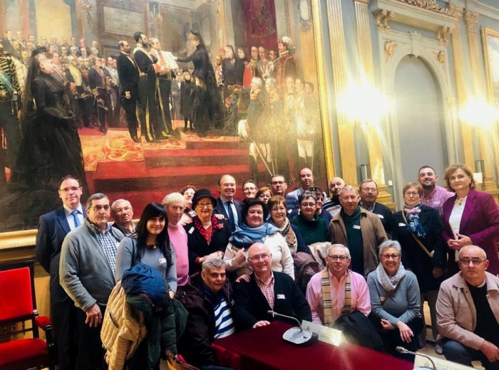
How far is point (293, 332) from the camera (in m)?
2.581
